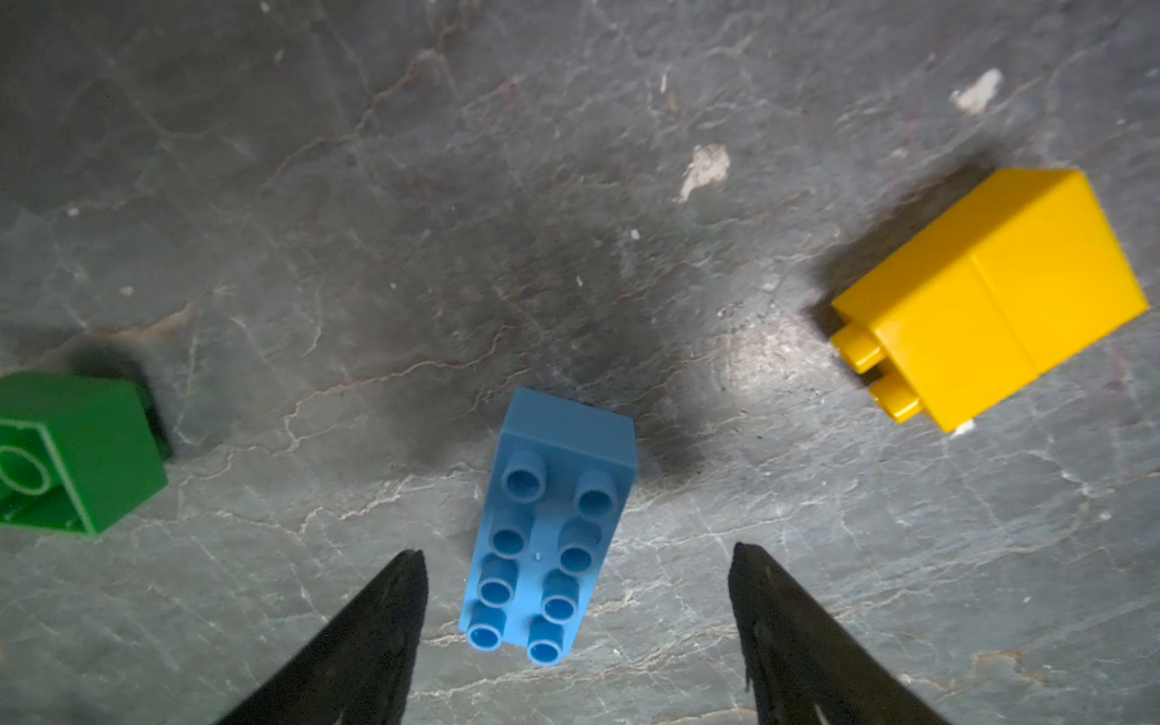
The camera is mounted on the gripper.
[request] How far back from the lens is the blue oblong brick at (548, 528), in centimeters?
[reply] The camera is 9.5 centimeters from the blue oblong brick at (548, 528).
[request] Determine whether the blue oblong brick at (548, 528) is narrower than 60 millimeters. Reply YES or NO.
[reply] YES.
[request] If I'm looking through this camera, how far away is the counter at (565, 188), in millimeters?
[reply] Roughly 87 millimeters.
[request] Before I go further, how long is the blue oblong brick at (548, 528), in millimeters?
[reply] Somewhere around 65 millimeters.
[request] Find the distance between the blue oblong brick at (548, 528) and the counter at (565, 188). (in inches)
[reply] They're about 2.8 inches apart.
